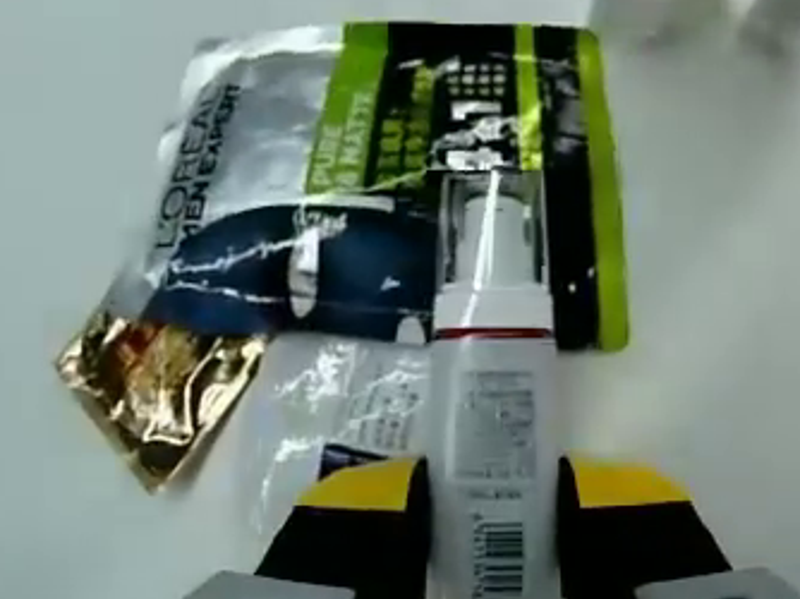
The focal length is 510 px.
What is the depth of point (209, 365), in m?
0.131
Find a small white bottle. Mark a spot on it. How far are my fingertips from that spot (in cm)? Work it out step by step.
Where the fingertips would meet: at (465, 438), depth ≈ 12.4 cm
Small white bottle: at (492, 442), depth ≈ 10.1 cm
Ahead = object depth - fingertip depth = 10.1 - 12.4 = -2.3 cm
Right of the fingertips ≈ 0.6 cm
Down from the fingertips ≈ -0.9 cm
Distance = sqrt(ahead^2 + right^2 + down^2) = sqrt((-2.3)^2 + 0.6^2 + (-0.9)^2) = 2.5 cm
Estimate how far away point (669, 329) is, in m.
0.140
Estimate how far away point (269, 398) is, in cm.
12.9
